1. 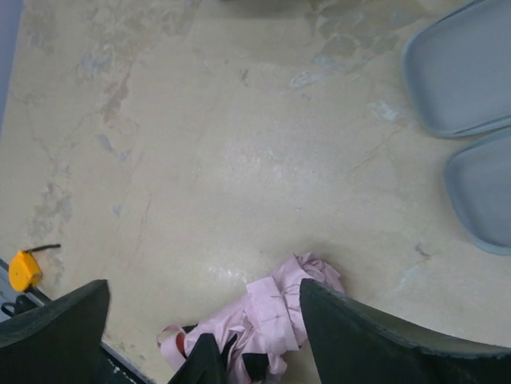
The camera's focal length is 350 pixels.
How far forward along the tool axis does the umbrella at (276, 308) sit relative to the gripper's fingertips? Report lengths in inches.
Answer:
2.4 in
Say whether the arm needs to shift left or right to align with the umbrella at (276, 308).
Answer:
right
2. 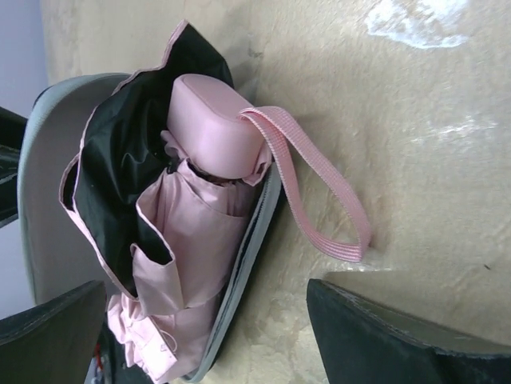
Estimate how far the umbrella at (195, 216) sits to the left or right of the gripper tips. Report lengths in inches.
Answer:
0.1 in to the left
